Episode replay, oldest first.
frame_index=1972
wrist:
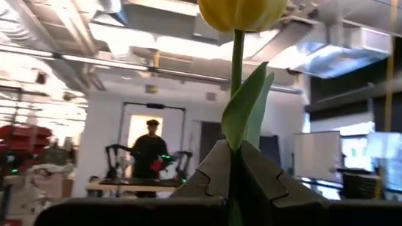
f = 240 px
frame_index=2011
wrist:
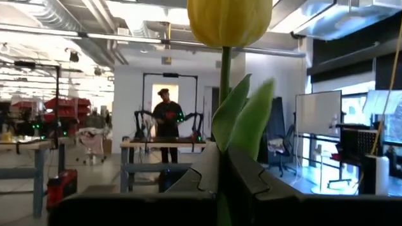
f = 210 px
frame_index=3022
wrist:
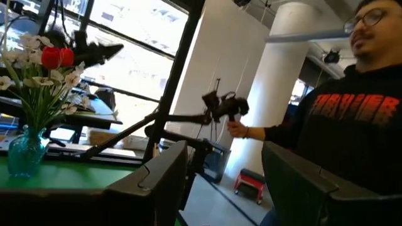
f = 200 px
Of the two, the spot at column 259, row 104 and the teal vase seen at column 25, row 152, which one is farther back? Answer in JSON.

{"estimate": "spot at column 259, row 104"}

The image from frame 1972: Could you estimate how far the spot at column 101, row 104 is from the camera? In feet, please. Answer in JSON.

{"estimate_ft": 14.9}

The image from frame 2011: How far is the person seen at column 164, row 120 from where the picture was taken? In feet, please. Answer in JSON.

{"estimate_ft": 9.9}

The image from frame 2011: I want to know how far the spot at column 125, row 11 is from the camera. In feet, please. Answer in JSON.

{"estimate_ft": 9.4}

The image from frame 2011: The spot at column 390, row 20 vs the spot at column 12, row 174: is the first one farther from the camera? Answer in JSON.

{"estimate": true}

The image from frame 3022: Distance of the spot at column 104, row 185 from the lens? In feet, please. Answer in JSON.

{"estimate_ft": 2.0}

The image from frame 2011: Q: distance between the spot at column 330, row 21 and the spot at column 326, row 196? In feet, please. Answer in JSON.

{"estimate_ft": 12.5}

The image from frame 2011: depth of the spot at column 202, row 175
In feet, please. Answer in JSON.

{"estimate_ft": 0.2}

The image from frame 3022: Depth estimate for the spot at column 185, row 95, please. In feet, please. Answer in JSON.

{"estimate_ft": 11.1}

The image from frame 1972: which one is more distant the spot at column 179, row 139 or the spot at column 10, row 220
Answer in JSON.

{"estimate": "spot at column 179, row 139"}

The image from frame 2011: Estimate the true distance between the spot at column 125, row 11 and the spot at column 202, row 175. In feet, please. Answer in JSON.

{"estimate_ft": 10.9}

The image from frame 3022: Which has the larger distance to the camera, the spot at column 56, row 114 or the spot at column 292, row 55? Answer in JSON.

{"estimate": "spot at column 292, row 55"}

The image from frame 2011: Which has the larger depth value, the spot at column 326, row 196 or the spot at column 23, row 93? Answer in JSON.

{"estimate": "spot at column 23, row 93"}

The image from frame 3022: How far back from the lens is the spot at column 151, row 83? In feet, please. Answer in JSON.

{"estimate_ft": 11.2}

